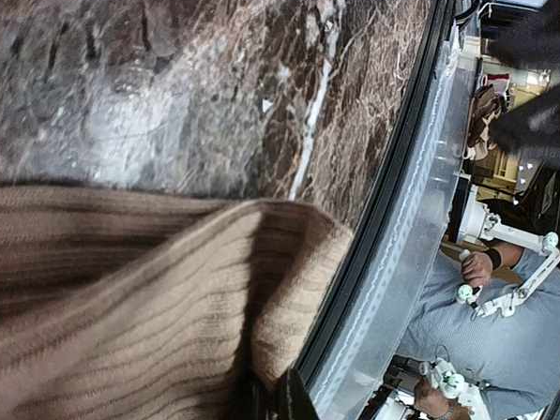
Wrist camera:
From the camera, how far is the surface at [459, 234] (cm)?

About 84.4 cm.

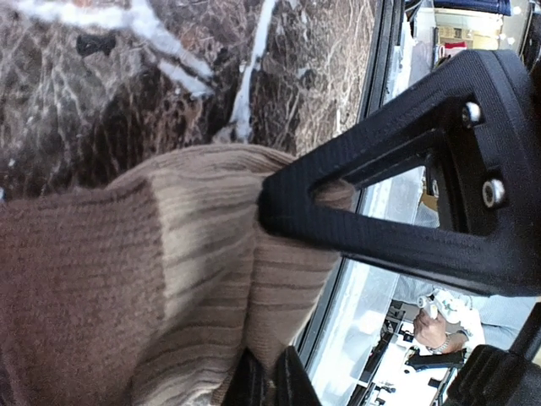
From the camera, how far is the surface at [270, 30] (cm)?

About 8.3 cm.

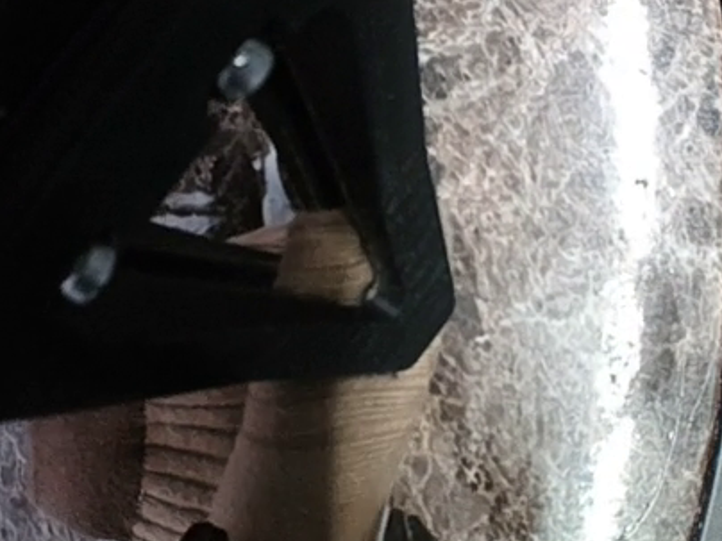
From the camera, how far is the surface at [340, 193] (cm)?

About 7.8 cm.

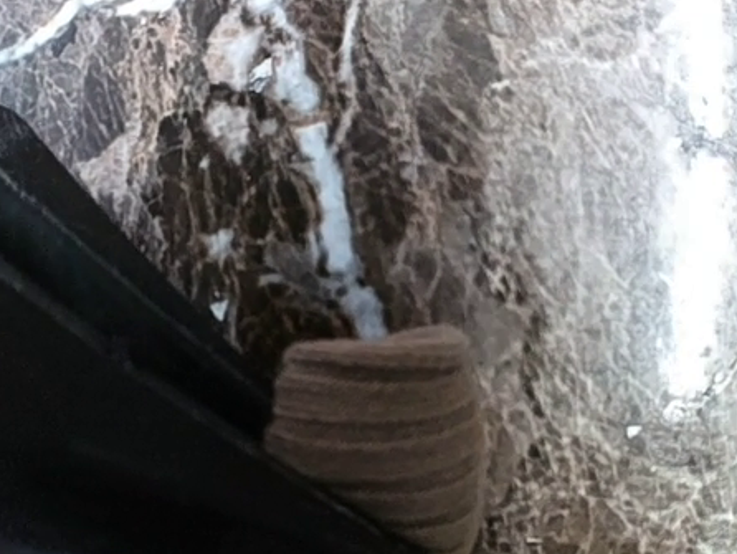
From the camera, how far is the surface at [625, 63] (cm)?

About 7.3 cm.

